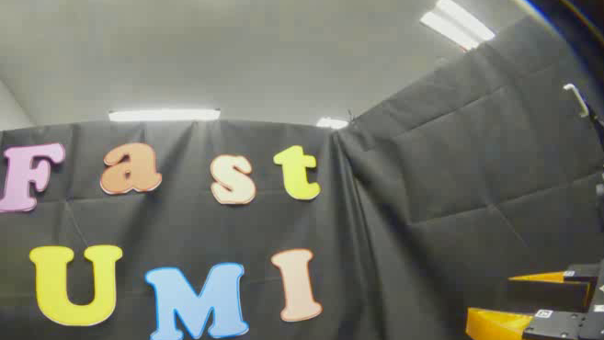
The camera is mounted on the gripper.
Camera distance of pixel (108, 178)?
99.3 cm.
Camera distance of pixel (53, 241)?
75.7 cm.
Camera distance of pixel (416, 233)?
107.9 cm.
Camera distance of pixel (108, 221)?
90.7 cm.
